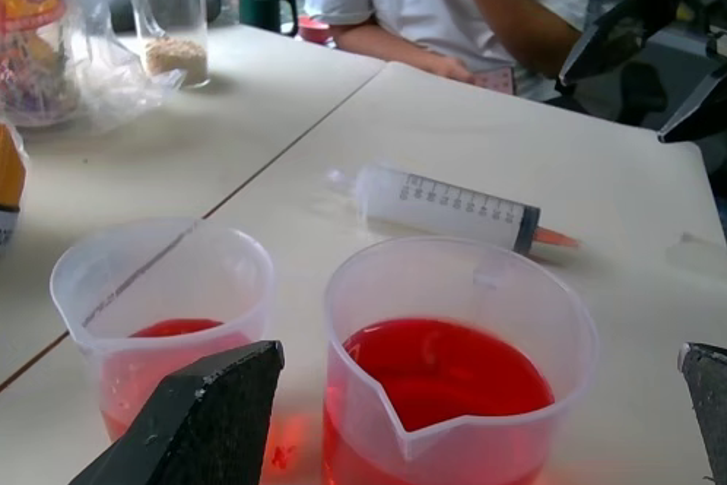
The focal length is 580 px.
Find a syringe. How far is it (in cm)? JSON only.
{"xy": [448, 208], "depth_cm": 40.6}
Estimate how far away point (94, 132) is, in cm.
45.6
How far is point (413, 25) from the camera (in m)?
0.97
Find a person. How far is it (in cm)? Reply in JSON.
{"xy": [443, 9], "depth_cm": 94.8}
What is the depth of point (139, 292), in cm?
23.8
